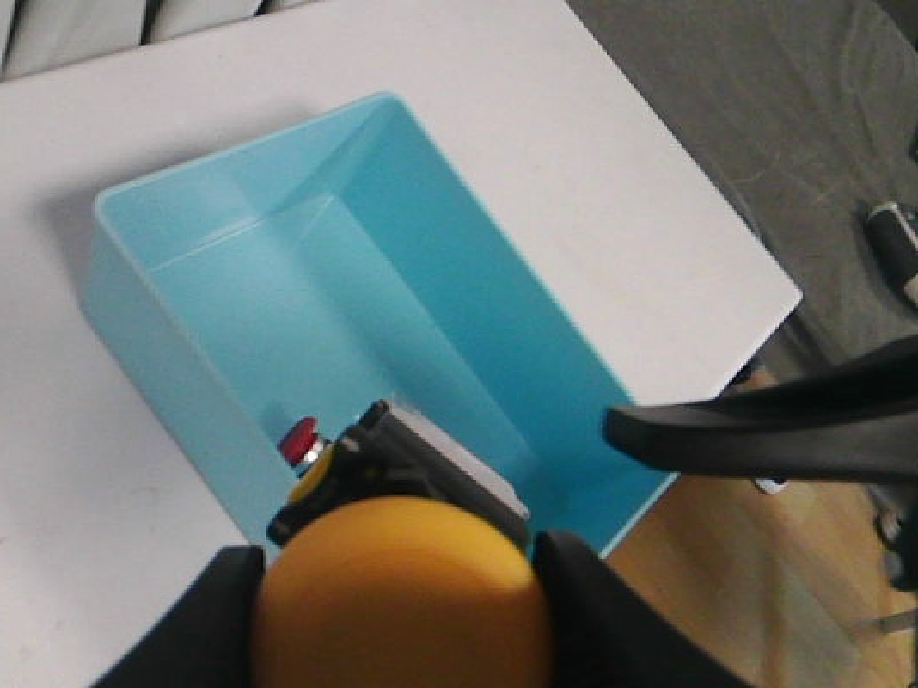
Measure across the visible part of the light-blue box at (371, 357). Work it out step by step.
Real size ≈ 25.1 cm
Endpoints: (207, 480), (516, 251)
Size in the image = √((516 - 207)² + (480 - 251)²) = 385 px
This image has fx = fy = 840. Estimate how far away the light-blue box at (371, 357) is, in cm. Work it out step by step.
Depth = focal length × real size / size in the image = 840 × 25.1 / 385 = 54.8 cm
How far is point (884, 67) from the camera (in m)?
1.319
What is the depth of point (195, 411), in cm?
46.5
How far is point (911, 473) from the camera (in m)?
0.140
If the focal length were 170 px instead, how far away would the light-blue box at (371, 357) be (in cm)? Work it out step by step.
Depth = focal length × real size / size in the image = 170 × 25.1 / 385 = 11.1 cm
